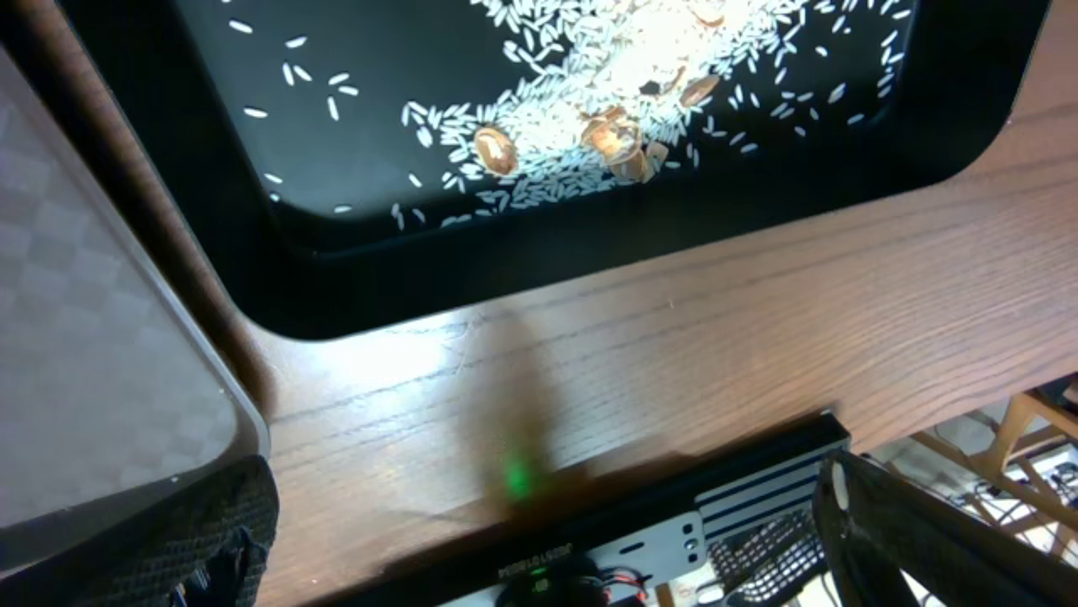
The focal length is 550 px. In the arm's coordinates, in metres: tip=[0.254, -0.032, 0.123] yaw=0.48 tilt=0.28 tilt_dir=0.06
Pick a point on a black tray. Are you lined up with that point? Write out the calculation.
Black tray: at (330, 275)
Going straight down, the gripper lands at: (445, 214)
Error right in the picture ≈ -0.044 m
Error up in the picture ≈ -0.018 m
Picture right, in the arm's axes = (cos(yaw), sin(yaw)) = (cos(0.48), sin(0.48)) = (0.887, 0.462)
Picture up, in the arm's axes = (-sin(yaw), cos(yaw)) = (-0.462, 0.887)
Move = error right × picture right + error up × picture up = -0.044 × (0.887, 0.462) + (-0.018) × (-0.462, 0.887) = (-0.031, -0.036) m
Goal = tip + move = (0.254, -0.032) + (-0.031, -0.036) = (0.223, -0.068) m
Distance to move = √((-0.031)² + (-0.036)²) = 0.048 m
Lined up (within 0.02 m)? 0.048 ≥ 0.02, so no
